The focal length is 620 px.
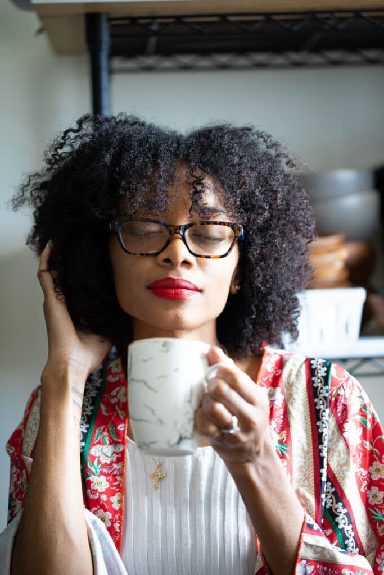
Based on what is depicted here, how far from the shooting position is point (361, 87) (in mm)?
1428

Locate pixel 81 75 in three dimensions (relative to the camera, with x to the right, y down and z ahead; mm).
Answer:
(-243, -468, 1357)

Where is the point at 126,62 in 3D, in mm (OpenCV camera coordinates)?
(-146, -505, 1377)

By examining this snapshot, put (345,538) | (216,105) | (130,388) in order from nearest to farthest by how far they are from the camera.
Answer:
1. (130,388)
2. (345,538)
3. (216,105)

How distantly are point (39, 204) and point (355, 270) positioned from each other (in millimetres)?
650

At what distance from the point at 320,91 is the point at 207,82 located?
0.26m

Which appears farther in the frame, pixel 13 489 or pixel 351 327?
pixel 351 327

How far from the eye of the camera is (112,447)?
92cm

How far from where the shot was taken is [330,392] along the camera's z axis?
3.05 feet

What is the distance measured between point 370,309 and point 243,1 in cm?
63

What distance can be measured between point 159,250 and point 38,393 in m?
0.36

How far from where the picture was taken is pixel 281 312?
102cm

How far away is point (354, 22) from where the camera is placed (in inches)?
50.4

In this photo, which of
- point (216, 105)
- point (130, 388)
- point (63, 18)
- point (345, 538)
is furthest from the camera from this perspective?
point (216, 105)

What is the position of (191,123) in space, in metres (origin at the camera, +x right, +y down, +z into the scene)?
(0.00, -0.37, 1.38)

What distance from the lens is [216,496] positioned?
875 millimetres

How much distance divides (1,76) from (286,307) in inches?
32.5

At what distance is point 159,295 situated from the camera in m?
0.82

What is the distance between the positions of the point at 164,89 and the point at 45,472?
0.91 metres

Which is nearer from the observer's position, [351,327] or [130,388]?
[130,388]

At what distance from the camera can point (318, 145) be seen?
1.42 metres

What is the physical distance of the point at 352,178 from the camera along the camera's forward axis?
1.24 m
